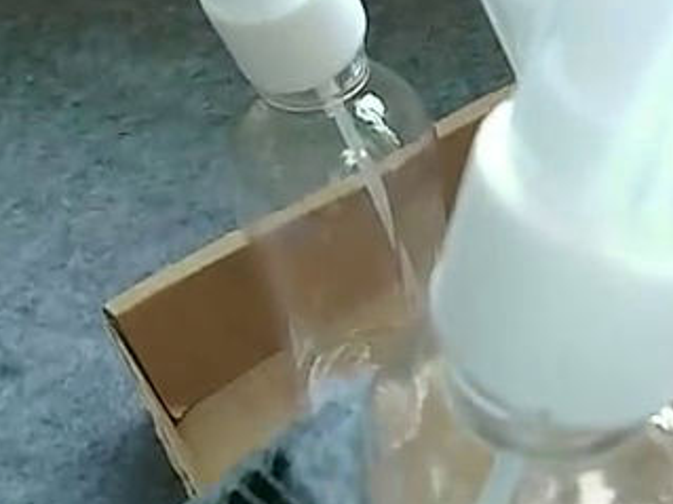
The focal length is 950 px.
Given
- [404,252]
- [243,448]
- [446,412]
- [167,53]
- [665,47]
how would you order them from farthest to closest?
[167,53]
[243,448]
[404,252]
[446,412]
[665,47]

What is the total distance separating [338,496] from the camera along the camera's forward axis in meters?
0.10

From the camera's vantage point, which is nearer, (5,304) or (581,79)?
(581,79)

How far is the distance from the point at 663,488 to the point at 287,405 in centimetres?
15.7

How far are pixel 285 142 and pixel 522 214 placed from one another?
107 mm

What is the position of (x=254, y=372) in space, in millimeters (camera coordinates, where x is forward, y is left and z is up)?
(249, 21, -31)

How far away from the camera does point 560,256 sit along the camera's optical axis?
69 mm

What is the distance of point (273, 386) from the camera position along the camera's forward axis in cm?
24.6

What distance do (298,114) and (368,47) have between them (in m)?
0.18

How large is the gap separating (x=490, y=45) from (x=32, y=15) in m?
0.18

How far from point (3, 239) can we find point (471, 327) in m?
0.26

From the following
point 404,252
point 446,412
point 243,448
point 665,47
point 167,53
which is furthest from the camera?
point 167,53

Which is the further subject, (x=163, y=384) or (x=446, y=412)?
(x=163, y=384)

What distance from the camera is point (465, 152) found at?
24.9 cm

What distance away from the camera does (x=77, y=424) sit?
25.3cm

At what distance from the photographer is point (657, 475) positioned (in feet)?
0.30

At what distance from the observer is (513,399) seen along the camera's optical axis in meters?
0.08

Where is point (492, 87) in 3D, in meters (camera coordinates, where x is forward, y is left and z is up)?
(0.320, -0.053, 0.056)

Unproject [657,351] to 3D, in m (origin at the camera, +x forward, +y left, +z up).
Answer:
(0.073, -0.025, -0.008)

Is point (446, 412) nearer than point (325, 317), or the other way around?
point (446, 412)

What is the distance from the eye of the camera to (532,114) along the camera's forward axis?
0.221 feet

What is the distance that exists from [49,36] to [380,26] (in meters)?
0.13

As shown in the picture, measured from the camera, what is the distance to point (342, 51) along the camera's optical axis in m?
0.16
